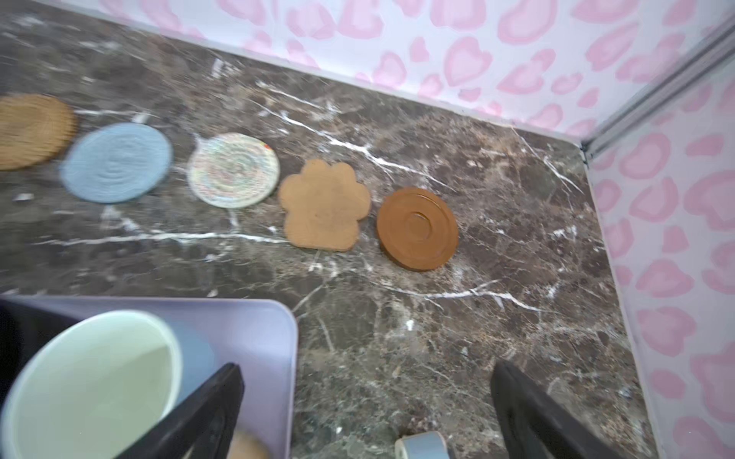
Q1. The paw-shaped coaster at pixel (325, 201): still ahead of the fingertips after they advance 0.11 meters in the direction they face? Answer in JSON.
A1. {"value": true}

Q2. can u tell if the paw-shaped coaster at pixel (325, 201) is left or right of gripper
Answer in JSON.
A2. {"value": "left"}

